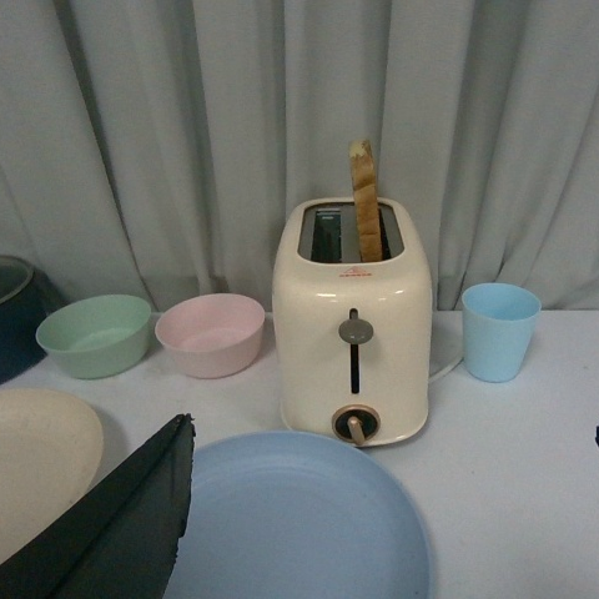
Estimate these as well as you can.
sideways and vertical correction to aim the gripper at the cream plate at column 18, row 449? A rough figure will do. left 287 mm / down 255 mm
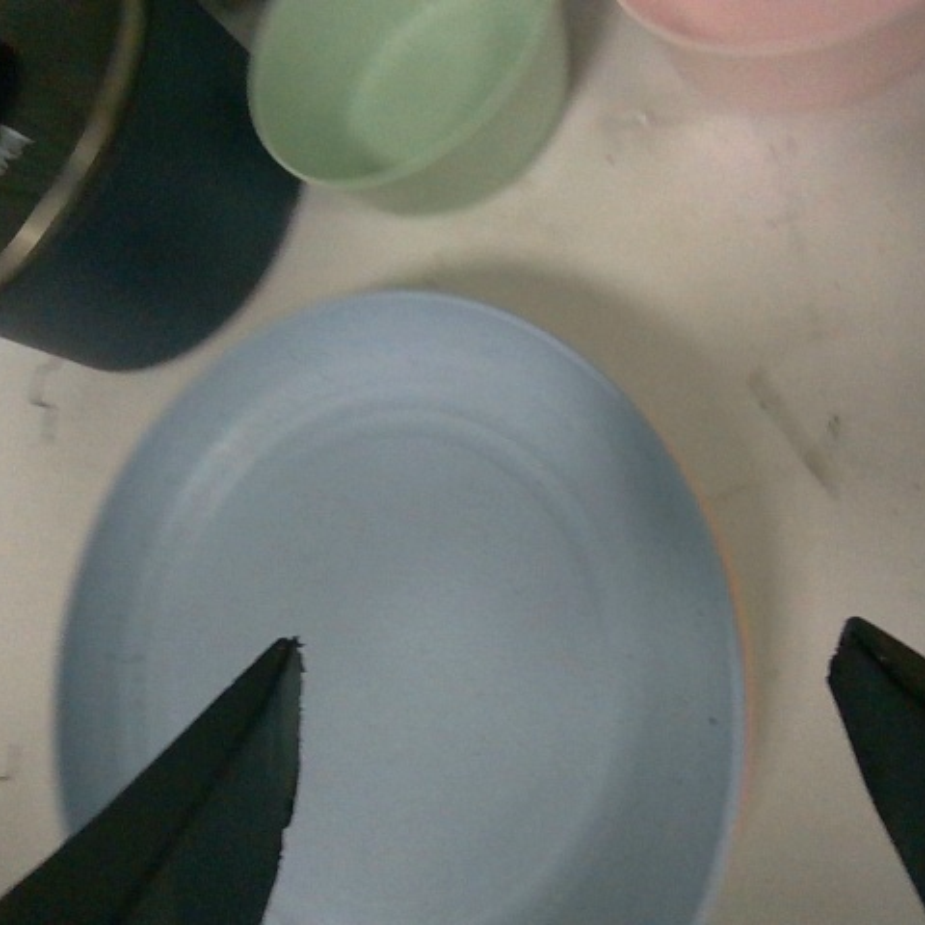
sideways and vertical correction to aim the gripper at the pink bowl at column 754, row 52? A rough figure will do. right 64 mm / up 65 mm
